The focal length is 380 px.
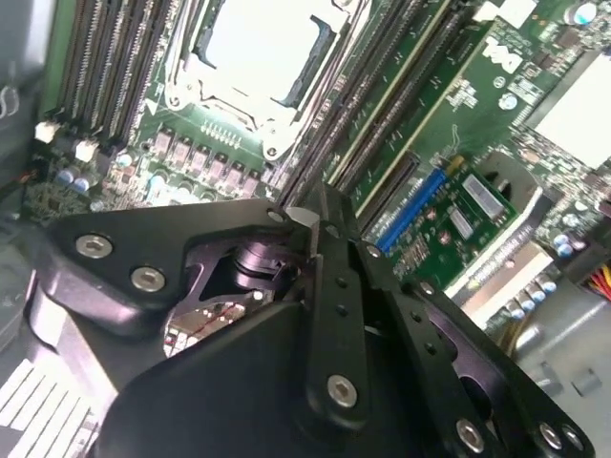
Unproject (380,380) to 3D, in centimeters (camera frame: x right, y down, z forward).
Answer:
(1.6, 3.3, 8.0)

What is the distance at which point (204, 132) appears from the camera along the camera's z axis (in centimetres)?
20.2

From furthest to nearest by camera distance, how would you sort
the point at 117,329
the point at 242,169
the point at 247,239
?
1. the point at 242,169
2. the point at 247,239
3. the point at 117,329

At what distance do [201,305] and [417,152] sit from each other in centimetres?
15.1

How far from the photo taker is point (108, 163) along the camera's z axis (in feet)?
0.645

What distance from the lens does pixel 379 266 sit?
125 mm

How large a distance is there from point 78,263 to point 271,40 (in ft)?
0.463

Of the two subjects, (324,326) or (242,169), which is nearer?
(324,326)

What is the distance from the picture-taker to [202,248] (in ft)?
0.307

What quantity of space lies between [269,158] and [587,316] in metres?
0.212

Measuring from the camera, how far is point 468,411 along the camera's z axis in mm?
73

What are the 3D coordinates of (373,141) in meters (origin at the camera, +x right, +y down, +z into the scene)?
(0.037, -0.045, 0.200)

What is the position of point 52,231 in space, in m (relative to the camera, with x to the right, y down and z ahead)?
(-0.049, 0.001, 0.072)

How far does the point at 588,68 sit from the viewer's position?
0.175 meters

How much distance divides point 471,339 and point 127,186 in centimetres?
19.7

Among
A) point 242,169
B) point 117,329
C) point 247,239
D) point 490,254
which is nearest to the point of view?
point 117,329

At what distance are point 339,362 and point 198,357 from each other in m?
0.026

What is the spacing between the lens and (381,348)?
3.58 inches

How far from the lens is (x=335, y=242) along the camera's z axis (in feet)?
0.403

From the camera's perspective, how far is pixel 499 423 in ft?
0.299

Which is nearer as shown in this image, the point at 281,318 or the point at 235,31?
the point at 281,318

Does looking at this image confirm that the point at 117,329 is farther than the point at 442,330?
No

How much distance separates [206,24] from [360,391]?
0.554 feet
